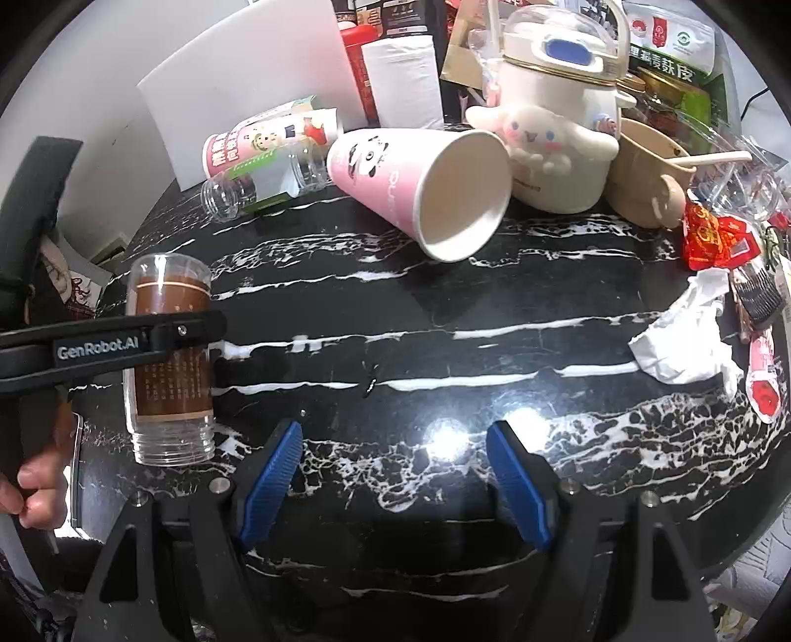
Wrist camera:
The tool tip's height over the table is 3.2 centimeters.
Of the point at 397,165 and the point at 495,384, the point at 495,384 is lower.
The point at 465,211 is 2.2 centimeters above the table.
